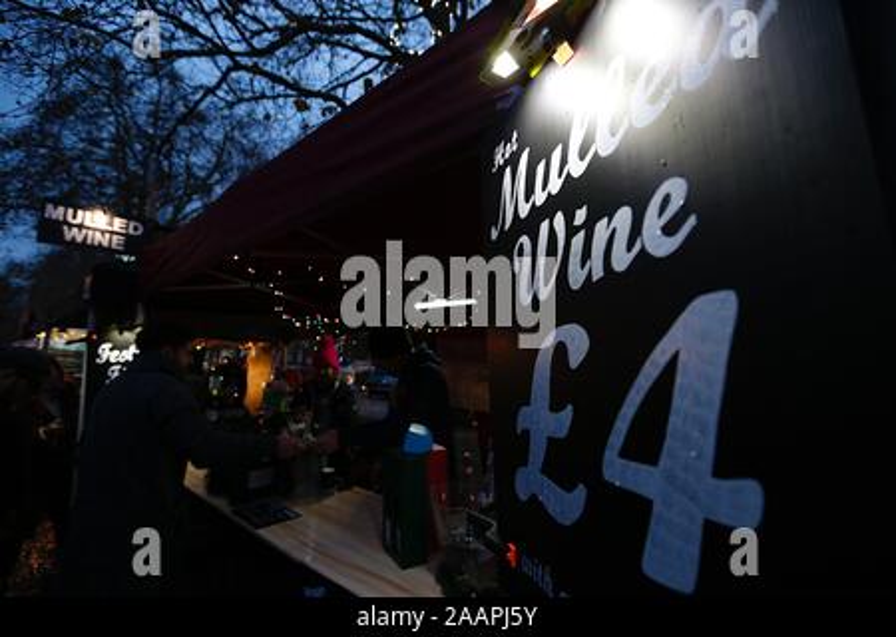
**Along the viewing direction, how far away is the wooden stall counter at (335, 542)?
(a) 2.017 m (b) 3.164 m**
a

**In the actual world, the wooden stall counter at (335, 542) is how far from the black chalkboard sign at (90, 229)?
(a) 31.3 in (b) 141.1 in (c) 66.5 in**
b

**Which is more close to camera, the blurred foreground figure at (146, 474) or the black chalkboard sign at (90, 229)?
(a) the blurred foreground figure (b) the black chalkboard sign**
a

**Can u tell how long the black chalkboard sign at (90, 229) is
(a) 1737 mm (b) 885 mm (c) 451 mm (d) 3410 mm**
b

